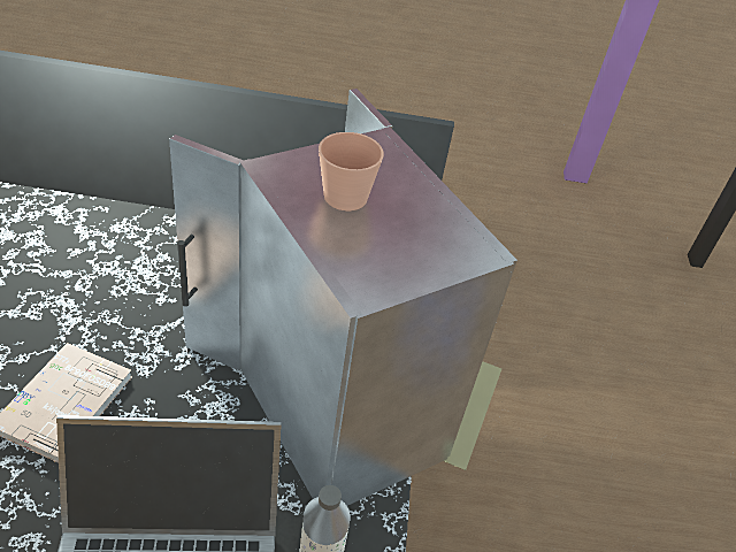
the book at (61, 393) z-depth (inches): 50.3
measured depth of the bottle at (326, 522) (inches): 40.3
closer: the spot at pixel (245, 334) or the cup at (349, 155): cup at (349, 155)
